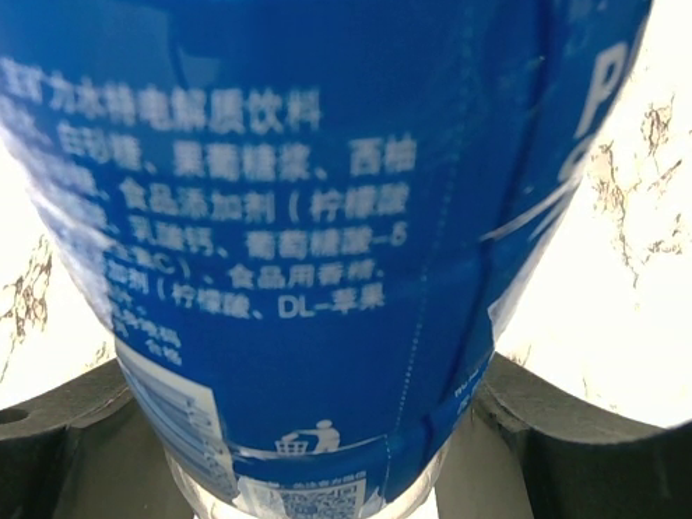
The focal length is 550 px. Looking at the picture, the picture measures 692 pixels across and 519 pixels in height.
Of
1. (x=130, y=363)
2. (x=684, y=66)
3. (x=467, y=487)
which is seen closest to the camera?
(x=130, y=363)

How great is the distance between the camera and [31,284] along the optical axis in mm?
311

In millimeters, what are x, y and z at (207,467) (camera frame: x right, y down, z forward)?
(-20, 29, 78)

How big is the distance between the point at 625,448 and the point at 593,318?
239 millimetres

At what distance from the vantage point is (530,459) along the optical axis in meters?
0.067

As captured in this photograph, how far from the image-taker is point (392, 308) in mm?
56

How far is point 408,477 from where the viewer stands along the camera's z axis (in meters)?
0.083

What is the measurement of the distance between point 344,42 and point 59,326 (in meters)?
0.310

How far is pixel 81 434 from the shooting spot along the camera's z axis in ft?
0.230

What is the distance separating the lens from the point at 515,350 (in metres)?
0.266

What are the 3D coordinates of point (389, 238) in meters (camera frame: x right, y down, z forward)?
(0.004, -0.002, 0.051)

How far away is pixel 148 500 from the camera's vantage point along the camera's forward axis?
0.094 metres

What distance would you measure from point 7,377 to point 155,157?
31.4cm

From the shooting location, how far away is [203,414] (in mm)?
66

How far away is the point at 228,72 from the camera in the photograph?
0.041m

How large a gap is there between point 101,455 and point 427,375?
0.046 meters

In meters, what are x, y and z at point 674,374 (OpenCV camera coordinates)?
(0.152, 0.053, 0.254)

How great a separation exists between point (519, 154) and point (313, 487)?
52 millimetres

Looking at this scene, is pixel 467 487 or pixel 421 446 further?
pixel 467 487

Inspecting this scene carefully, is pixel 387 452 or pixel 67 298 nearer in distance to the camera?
pixel 387 452

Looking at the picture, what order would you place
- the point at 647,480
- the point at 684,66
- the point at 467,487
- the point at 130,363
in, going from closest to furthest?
the point at 647,480
the point at 130,363
the point at 467,487
the point at 684,66

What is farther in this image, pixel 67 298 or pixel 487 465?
pixel 67 298
